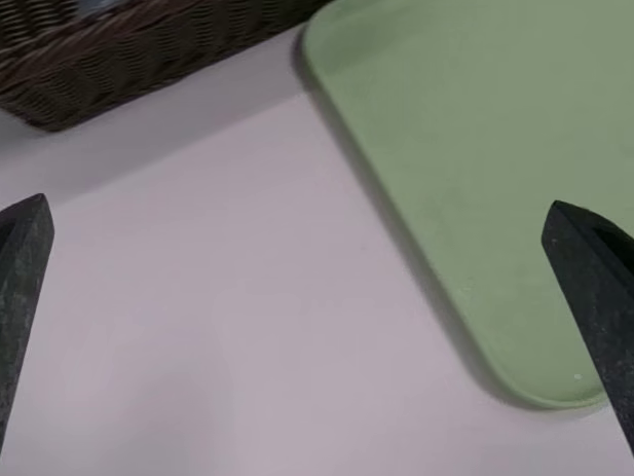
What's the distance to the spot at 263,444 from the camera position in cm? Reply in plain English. The spot at 263,444 sits 31.7 cm from the camera.
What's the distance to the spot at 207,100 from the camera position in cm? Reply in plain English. The spot at 207,100 sits 40.7 cm from the camera.
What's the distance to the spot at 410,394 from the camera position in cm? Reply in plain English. The spot at 410,394 sits 32.4 cm from the camera.
